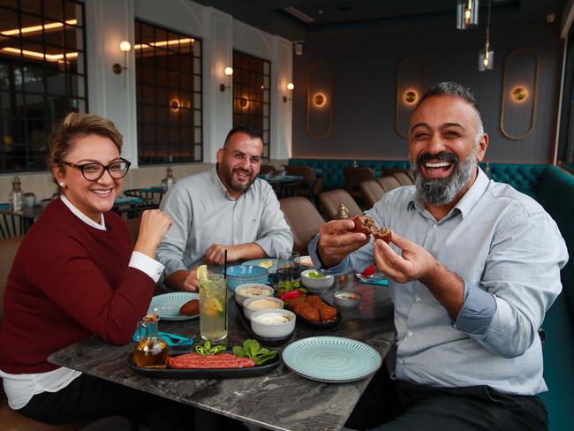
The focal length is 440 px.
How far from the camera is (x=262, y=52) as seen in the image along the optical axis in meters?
9.27

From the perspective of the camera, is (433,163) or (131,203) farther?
(131,203)

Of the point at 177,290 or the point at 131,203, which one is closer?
the point at 177,290

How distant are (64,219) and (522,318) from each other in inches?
50.8

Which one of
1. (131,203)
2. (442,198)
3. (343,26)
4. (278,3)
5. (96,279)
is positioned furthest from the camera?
(343,26)

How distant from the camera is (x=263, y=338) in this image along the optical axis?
3.87ft

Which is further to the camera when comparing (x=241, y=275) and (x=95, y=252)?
(x=241, y=275)

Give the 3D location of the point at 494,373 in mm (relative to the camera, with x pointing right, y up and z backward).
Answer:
(581, -440, -1236)

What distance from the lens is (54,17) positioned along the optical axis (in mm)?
5758

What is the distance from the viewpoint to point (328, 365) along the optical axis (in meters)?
1.07

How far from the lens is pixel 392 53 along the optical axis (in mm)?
9344

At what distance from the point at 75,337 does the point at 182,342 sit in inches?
14.8

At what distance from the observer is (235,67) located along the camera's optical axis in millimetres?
8805

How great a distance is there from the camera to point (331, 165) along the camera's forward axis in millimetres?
10094

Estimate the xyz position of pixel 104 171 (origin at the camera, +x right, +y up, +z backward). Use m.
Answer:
(-0.57, 0.14, -1.38)

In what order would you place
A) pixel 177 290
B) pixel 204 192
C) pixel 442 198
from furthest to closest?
pixel 204 192
pixel 177 290
pixel 442 198

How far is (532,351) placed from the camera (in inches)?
49.6

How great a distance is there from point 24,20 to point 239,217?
5205 millimetres

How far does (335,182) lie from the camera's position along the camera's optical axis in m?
10.0

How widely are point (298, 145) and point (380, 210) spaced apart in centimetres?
901

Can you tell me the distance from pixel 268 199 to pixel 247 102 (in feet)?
23.4

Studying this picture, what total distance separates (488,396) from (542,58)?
28.9 ft

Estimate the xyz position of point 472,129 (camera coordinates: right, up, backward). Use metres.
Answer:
(0.57, 0.27, -1.37)
